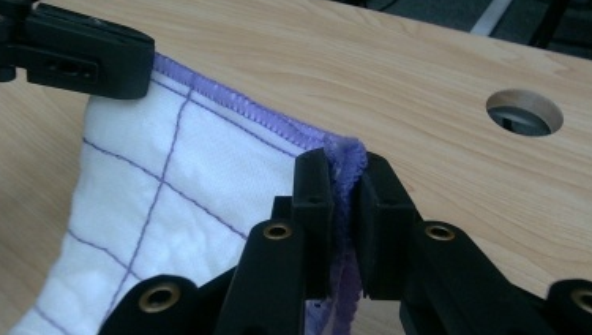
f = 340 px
- depth at the spot at pixel <349, 214>: 9 centimetres
- depth gap the spot at pixel <56, 319> vs the spot at pixel <136, 73>: 4 centimetres
- depth of the spot at pixel <580, 35>: 122 centimetres
- direct distance the spot at pixel <56, 319>–the spot at pixel <136, 73>: 13 centimetres
- the spot at pixel <583, 40> range from camera: 120 centimetres
- the spot at pixel <267, 146> depth from viewpoint: 10 centimetres
- the spot at pixel <349, 214> ↔ the spot at pixel <583, 40> distance: 158 centimetres
